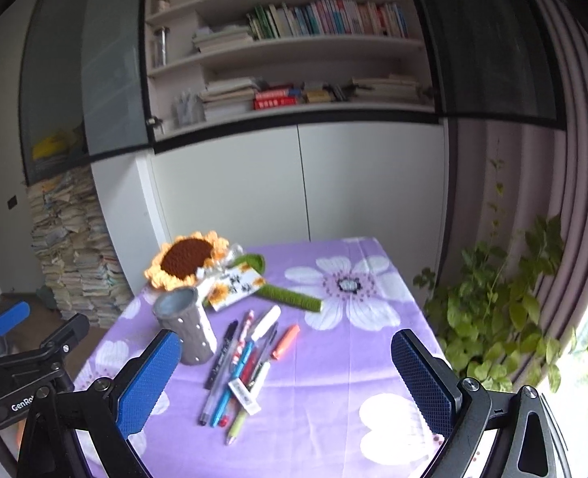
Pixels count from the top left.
Prompt: Check if the spot at 160,431 is closer to camera than the spot at 196,106. Yes or no?
Response: Yes.

Prompt: Check if the spot at 438,425 is closer to camera than the spot at 243,361. Yes or no?
Response: Yes.

Prompt: Check if the spot at 267,135 is closer to camera than the spot at 352,407. Yes or no?
Response: No.

Prompt: How far away from the viewer does the spot at 104,169 sit (cm)?
Response: 69.4

Prompt: dist the spot at 438,425 to the spot at 243,361 (cm)?
Response: 29.3

Prompt: what is distance between the spot at 104,169 and the spot at 267,135
Answer in cm.
Response: 60.6

